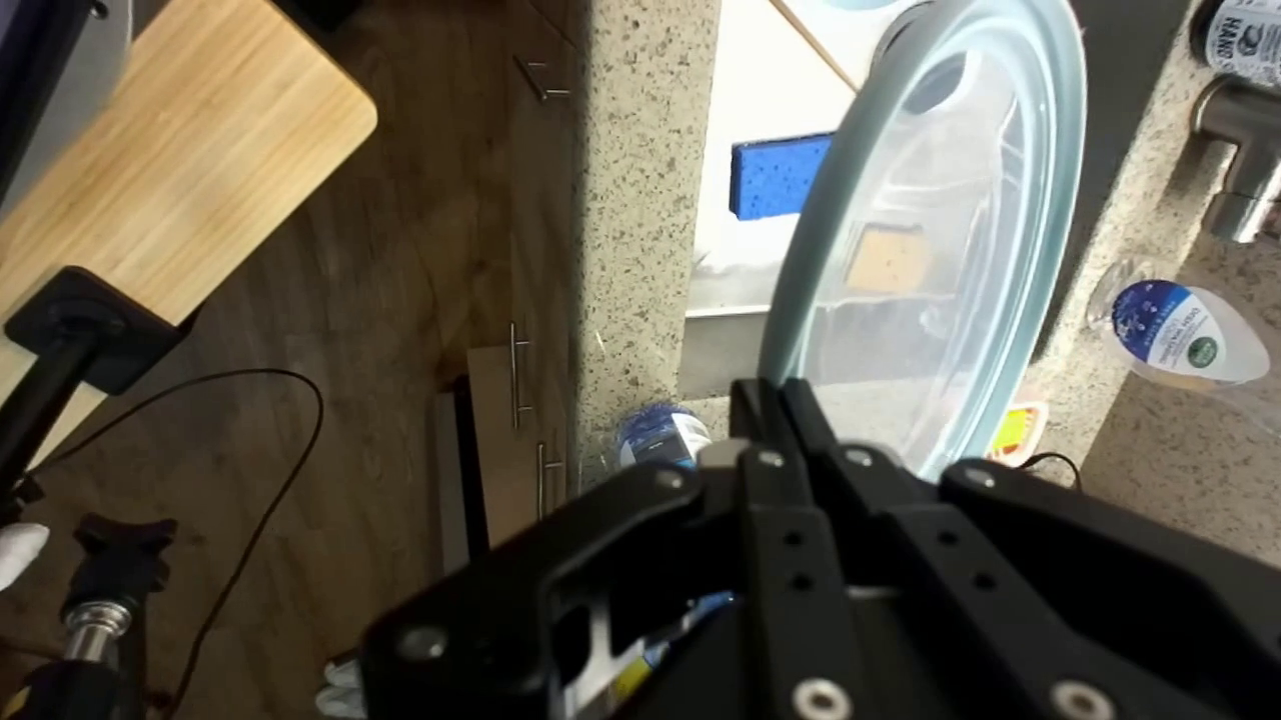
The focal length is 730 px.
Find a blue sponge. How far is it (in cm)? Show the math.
Location: (782, 176)
Edges: (777, 139), (787, 214)
Size in the image = sqrt((787 - 777)^2 + (214 - 139)^2) = 76 px
Physical size: about 7.4 cm
Depth = focal length * physical size / size in the image = 730 * 7.4 / 76 = 71.1 cm
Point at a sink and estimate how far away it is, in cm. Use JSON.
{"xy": [722, 351], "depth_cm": 73.3}
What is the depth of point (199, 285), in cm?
54.9
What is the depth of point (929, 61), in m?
0.15
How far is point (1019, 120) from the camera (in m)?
0.18
